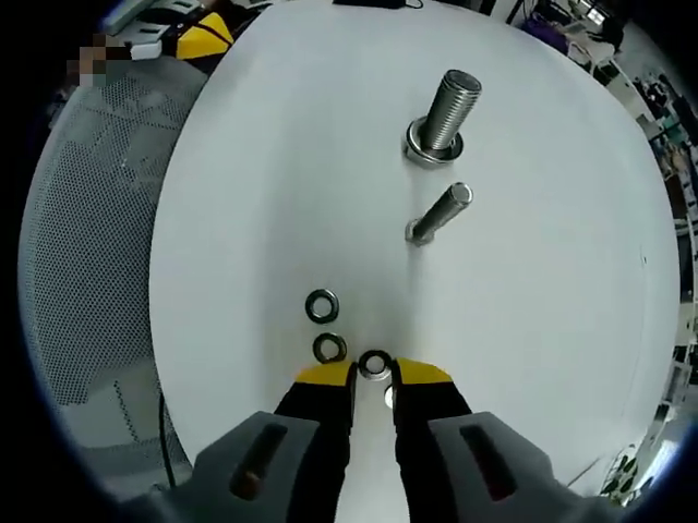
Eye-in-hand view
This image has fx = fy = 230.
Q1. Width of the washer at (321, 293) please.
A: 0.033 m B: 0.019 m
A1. B

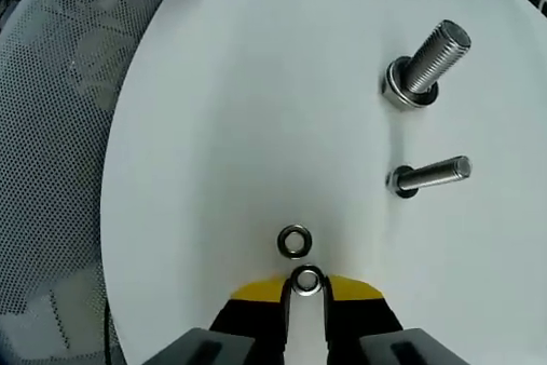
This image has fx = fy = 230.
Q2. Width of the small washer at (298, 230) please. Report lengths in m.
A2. 0.019 m

